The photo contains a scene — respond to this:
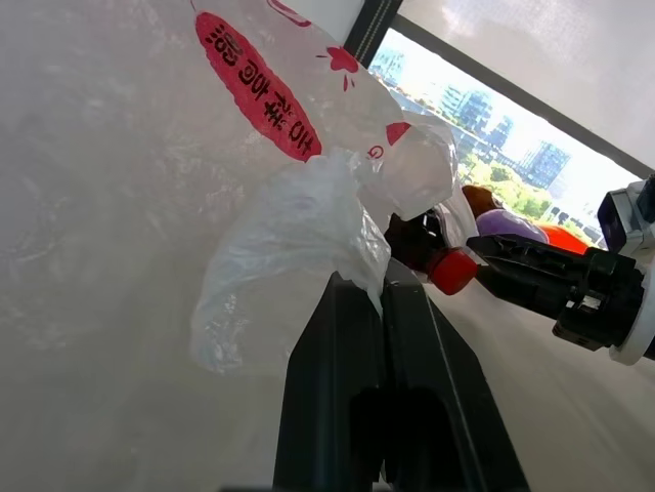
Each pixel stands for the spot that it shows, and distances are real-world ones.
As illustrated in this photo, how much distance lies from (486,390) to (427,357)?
1.0 cm

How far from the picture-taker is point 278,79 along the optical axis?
172 mm

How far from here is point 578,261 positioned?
0.24 meters

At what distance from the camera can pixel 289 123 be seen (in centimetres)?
17.2

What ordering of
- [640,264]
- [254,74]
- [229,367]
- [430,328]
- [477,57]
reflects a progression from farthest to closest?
[477,57]
[640,264]
[254,74]
[229,367]
[430,328]

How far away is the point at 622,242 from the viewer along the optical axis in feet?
0.80

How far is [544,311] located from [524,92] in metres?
0.83

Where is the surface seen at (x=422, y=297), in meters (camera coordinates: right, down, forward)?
(0.017, 0.008, 0.073)

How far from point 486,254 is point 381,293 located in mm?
210

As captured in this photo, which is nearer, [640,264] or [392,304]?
[392,304]

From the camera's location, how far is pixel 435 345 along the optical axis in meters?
0.07

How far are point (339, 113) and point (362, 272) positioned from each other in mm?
115

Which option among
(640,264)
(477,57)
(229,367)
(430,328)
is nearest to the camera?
(430,328)

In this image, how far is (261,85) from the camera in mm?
171

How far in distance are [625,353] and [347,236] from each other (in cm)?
22.6

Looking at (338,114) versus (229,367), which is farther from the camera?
(338,114)

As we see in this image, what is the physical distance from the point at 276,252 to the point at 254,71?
111mm

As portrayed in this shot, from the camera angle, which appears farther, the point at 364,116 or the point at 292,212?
the point at 364,116

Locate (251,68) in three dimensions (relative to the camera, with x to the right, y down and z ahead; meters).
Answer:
(-0.033, -0.078, 0.169)

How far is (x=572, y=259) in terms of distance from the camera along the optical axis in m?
0.24

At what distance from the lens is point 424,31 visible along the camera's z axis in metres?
0.86

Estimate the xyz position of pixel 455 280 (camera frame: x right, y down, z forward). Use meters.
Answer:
(0.080, 0.018, 0.253)

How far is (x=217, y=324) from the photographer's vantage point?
0.320 feet
